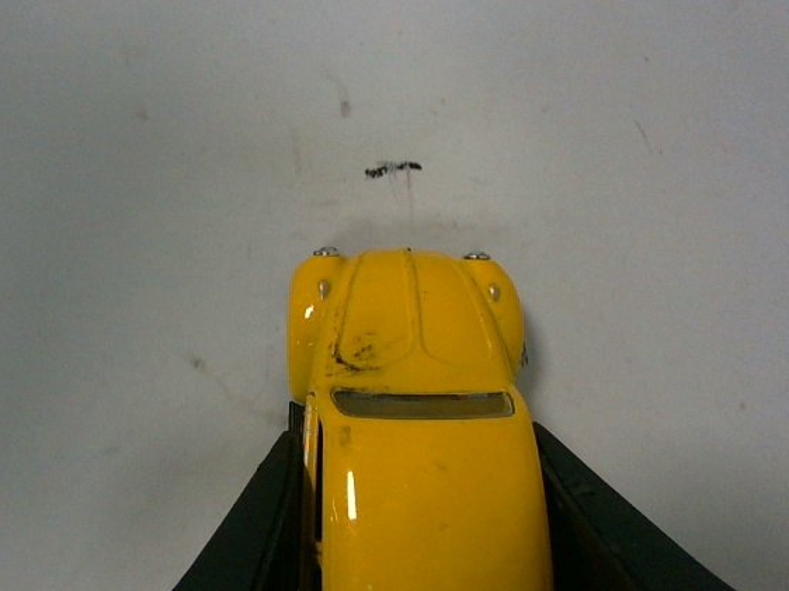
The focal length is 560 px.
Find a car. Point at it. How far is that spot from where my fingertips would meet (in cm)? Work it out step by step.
Where the fingertips would meet: at (384, 445), depth ~ 10.0 cm
Car: at (426, 552), depth ~ 7.6 cm
Ahead = object depth - fingertip depth = 7.6 - 10.0 = -2.4 cm
Right of the fingertips ~ 0.4 cm
Down from the fingertips ~ 0.9 cm
Distance = sqrt(ahead**2 + right**2 + down**2) = sqrt((-2.4)**2 + 0.4**2 + 0.9**2) = 2.6 cm
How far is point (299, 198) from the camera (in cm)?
14.6
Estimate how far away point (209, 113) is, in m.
0.154
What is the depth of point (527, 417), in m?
0.089
